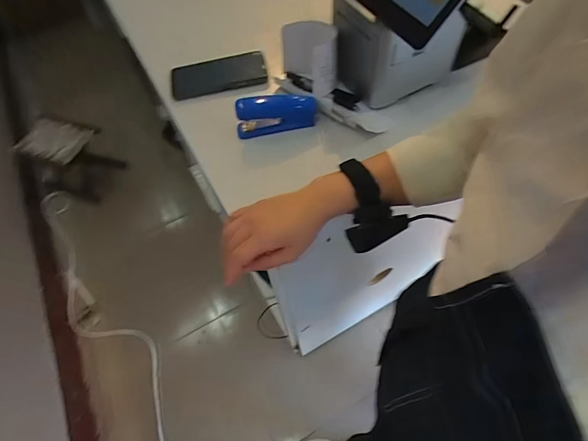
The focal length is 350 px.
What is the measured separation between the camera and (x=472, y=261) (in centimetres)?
24.9

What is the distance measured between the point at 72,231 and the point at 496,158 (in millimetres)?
1519

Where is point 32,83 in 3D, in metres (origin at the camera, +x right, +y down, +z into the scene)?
(-1.212, -0.636, 1.643)

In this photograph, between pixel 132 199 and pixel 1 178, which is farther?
pixel 132 199

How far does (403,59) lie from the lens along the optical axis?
0.49m

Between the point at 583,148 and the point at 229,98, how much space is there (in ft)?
1.68

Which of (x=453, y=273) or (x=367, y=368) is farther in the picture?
(x=367, y=368)

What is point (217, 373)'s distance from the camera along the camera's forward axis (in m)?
1.44

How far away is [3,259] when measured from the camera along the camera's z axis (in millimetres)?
1232

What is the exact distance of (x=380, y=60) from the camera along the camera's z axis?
48.9 centimetres

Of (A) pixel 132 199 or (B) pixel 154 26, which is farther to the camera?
(A) pixel 132 199

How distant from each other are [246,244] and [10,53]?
179.6 centimetres

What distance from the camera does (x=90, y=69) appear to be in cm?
151.6

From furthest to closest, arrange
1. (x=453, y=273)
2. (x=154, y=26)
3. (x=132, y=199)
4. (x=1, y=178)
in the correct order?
(x=132, y=199), (x=1, y=178), (x=154, y=26), (x=453, y=273)

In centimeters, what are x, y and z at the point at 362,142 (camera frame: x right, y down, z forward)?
(10.2, -11.7, 52.8)

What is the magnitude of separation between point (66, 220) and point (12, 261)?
222mm

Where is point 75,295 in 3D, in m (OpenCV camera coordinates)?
(-0.830, 0.285, 1.348)

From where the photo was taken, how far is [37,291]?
4.159ft

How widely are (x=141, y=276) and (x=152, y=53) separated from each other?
0.83 metres

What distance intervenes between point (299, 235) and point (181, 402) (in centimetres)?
126.0

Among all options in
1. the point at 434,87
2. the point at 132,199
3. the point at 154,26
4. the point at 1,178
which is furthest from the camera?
the point at 132,199

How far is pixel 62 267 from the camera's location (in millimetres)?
1365

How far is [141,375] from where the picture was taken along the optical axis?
1429 millimetres
